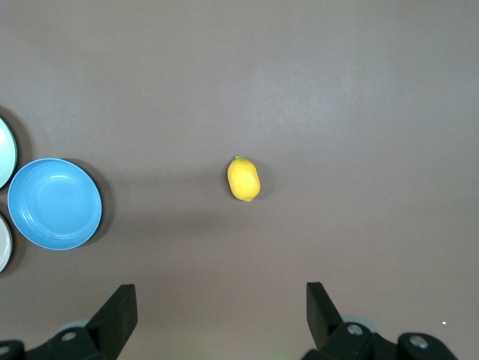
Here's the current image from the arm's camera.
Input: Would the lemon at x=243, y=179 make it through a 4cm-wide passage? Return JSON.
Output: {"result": false}
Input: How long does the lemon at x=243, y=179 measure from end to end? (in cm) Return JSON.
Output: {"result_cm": 9.3}
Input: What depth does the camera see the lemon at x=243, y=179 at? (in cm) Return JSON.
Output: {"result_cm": 54.7}
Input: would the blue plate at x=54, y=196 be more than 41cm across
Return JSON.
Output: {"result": false}
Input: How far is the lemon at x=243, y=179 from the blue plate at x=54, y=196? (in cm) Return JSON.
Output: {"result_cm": 41.0}
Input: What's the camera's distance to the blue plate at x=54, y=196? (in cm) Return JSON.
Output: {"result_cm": 61.3}
